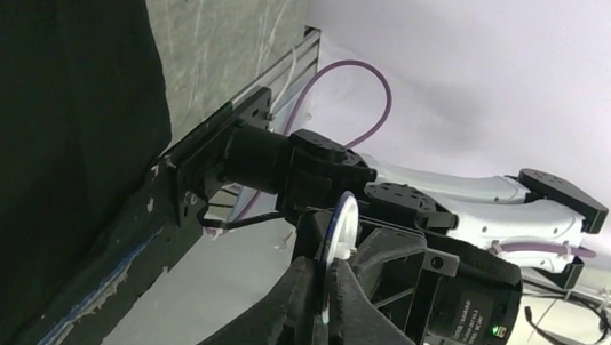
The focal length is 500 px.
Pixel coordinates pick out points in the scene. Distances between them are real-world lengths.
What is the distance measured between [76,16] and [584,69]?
1.985 feet

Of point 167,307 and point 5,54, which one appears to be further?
point 167,307

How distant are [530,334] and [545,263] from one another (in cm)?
45.0

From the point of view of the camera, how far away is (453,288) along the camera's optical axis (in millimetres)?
292

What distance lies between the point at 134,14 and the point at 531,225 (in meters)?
0.366

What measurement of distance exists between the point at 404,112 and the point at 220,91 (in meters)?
0.352

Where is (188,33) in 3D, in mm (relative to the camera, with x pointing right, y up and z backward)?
(-92, 110, -409)

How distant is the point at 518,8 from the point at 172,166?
1.572 feet

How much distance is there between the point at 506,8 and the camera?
63.2cm

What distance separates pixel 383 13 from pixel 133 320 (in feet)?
1.654

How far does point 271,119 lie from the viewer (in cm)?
61.5

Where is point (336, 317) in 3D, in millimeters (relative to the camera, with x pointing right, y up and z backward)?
(6, -28, -94)

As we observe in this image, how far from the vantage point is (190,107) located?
0.445m

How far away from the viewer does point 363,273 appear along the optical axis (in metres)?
0.167

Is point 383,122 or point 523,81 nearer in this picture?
point 523,81

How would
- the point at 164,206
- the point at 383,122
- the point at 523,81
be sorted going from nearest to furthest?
the point at 164,206
the point at 523,81
the point at 383,122

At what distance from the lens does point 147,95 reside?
368 mm

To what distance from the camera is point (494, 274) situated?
296mm

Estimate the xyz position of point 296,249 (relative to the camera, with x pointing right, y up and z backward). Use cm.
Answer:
(-0.4, -3.8, -24.1)

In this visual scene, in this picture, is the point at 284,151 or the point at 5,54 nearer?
the point at 5,54

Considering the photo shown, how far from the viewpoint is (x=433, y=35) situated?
68.2 centimetres

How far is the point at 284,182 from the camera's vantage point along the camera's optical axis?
0.485 metres

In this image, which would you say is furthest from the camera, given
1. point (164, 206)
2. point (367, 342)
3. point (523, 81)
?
point (523, 81)
